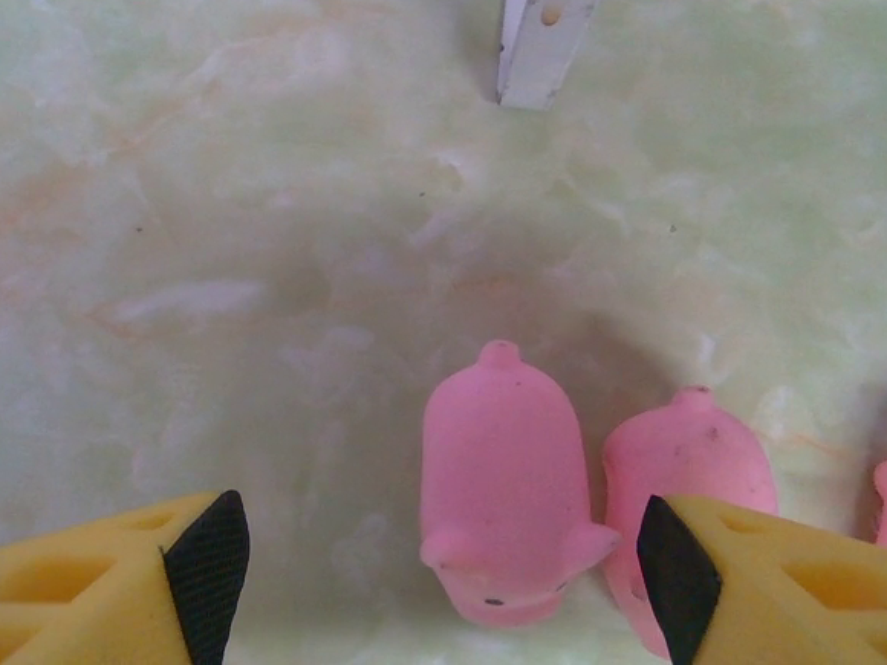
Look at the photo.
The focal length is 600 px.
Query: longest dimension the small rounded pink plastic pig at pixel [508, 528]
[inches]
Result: ~1.8 in.
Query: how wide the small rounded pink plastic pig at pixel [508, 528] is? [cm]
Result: ~3.0 cm.
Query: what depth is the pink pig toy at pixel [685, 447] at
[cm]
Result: ~10.3 cm.
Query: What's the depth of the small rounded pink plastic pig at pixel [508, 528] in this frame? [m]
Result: ~0.097 m.
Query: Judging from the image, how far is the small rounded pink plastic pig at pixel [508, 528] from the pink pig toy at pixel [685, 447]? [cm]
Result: ~3.4 cm.
